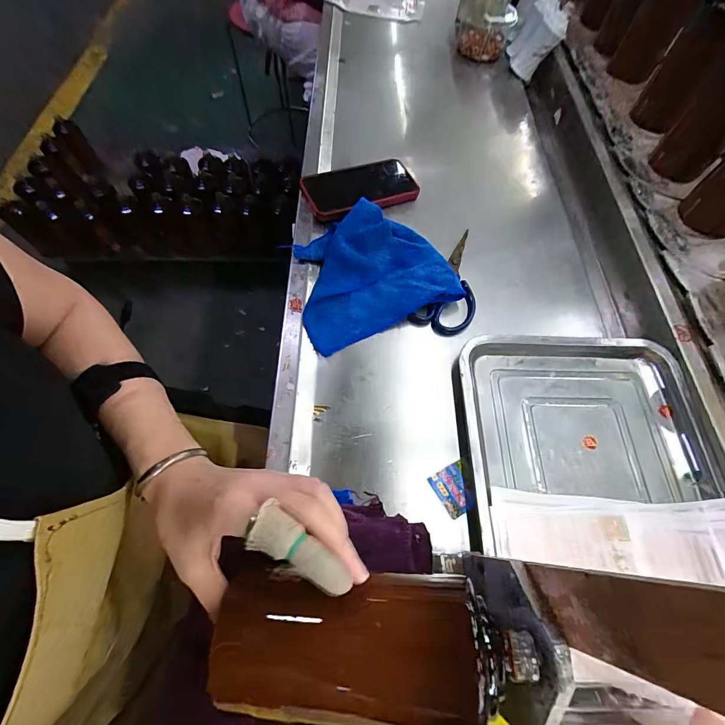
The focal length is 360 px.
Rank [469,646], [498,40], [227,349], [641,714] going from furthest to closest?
[227,349]
[498,40]
[641,714]
[469,646]

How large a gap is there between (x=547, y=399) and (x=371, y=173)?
40.9 centimetres

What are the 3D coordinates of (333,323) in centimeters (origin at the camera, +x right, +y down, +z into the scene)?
(-3.4, -4.7, 42.6)

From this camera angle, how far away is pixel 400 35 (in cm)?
86.4

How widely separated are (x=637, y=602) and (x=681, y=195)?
66.0cm

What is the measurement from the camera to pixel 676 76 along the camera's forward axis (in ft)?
1.98

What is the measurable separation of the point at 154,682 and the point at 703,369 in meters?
0.68

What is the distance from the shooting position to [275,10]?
1004 millimetres

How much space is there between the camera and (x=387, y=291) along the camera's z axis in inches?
17.66

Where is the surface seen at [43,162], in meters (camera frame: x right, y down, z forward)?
(-1.029, -0.643, 1.151)

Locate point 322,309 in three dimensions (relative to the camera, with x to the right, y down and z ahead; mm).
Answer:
(-48, -64, 427)

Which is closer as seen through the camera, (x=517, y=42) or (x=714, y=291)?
(x=714, y=291)

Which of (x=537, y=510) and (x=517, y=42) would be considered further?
(x=517, y=42)

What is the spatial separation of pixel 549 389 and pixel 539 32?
0.77 meters

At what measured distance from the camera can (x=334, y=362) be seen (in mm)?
414

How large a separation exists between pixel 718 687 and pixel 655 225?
605 millimetres

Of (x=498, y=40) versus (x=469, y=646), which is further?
(x=498, y=40)

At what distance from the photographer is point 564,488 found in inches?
14.46

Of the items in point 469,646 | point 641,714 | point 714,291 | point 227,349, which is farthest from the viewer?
point 227,349

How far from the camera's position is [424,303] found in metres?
0.44

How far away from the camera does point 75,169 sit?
1.17m

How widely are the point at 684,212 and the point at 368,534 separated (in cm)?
65.9

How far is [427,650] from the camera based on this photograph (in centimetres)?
20.9
